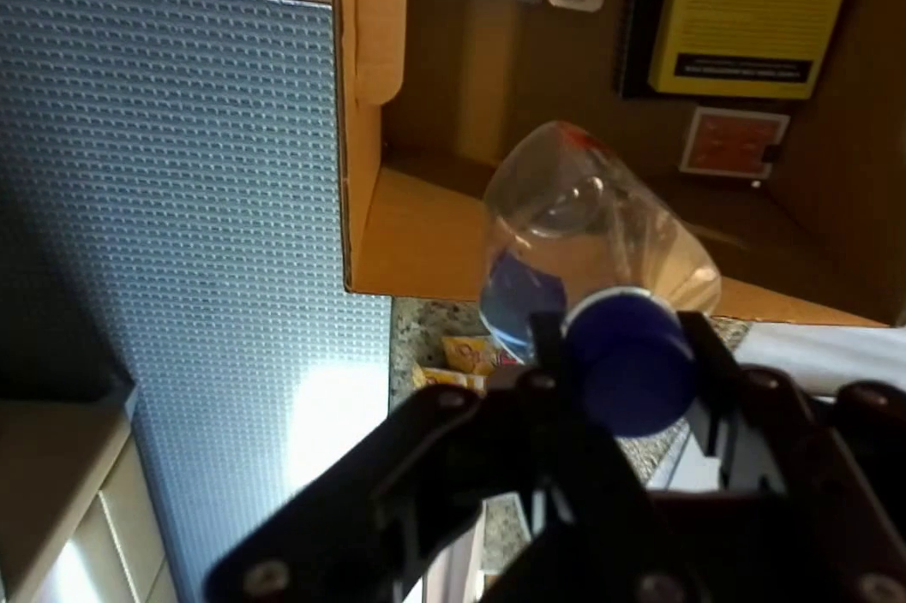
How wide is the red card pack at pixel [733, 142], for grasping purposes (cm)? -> 8.4 cm
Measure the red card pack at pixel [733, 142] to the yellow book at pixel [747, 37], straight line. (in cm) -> 10.5 cm
